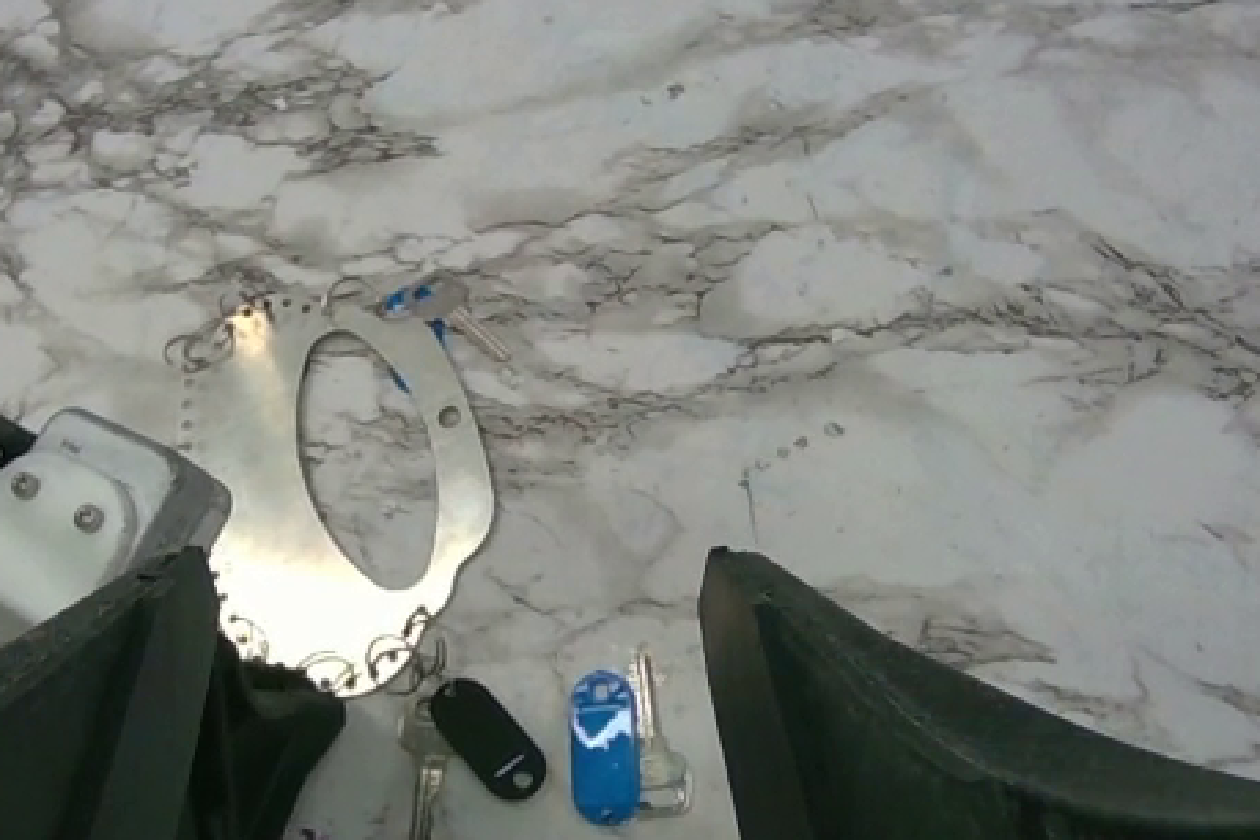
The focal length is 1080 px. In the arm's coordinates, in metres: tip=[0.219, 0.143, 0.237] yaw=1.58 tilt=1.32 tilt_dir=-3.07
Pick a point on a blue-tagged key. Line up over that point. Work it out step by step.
Blue-tagged key: pixel (605, 723)
Going straight down, the gripper lands at: (656, 794)
Gap right in the image ~ -0.015 m
Gap up in the image ~ 0.023 m
Image right, in the arm's axes = (cos(yaw), sin(yaw)) = (cos(1.58), sin(1.58)) = (-0.009, 1.000)
Image up, in the arm's axes = (-sin(yaw), cos(yaw)) = (-1.000, -0.009)
Move = gap right * image right + gap up * image up = -0.015 * (-0.009, 1.000) + 0.023 * (-1.000, -0.009) = (-0.023, -0.015) m
Goal = tip + move = (0.219, 0.143) + (-0.023, -0.015) = (0.196, 0.128) m
Length of the move = sqrt((-0.023)**2 + (-0.015)**2) = 0.027 m
Already lined up (within 0.02 m)? 0.027 >= 0.02, so no
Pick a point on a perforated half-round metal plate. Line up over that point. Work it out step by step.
Perforated half-round metal plate: pixel (300, 610)
Going straight down, the gripper lands at: (656, 794)
Gap right in the image ~ -0.127 m
Gap up in the image ~ 0.071 m
Image right, in the arm's axes = (cos(yaw), sin(yaw)) = (cos(1.58), sin(1.58)) = (-0.009, 1.000)
Image up, in the arm's axes = (-sin(yaw), cos(yaw)) = (-1.000, -0.009)
Move = gap right * image right + gap up * image up = -0.127 * (-0.009, 1.000) + 0.071 * (-1.000, -0.009) = (-0.070, -0.128) m
Goal = tip + move = (0.219, 0.143) + (-0.070, -0.128) = (0.149, 0.015) m
Length of the move = sqrt((-0.070)**2 + (-0.128)**2) = 0.146 m
Already lined up (within 0.02 m)? 0.146 >= 0.02, so no
